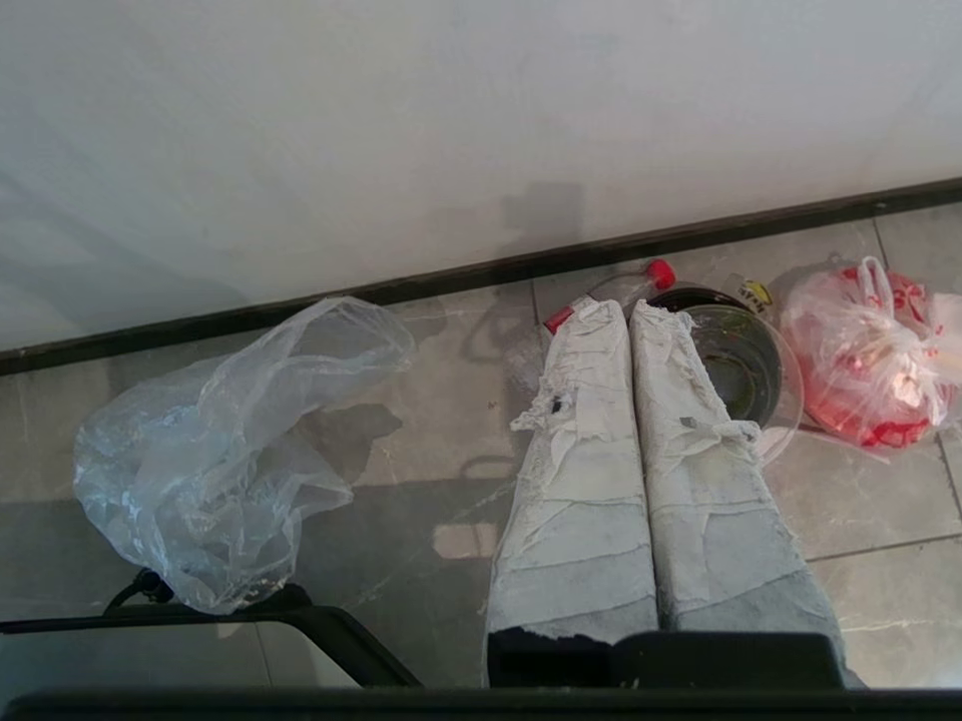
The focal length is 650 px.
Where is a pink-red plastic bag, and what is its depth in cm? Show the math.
Position in the image: (888, 365)
Edges: (866, 256), (924, 437)
Size in pixels = sqrt((924 - 866)**2 + (437 - 256)**2) = 190 px
Actual size ~ 18.8 cm
Depth = focal length * actual size / size in pixels = 650 * 18.8 / 190 = 64.3 cm
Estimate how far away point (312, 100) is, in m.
0.433
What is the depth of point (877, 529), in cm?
66.8
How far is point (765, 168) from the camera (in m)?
0.629
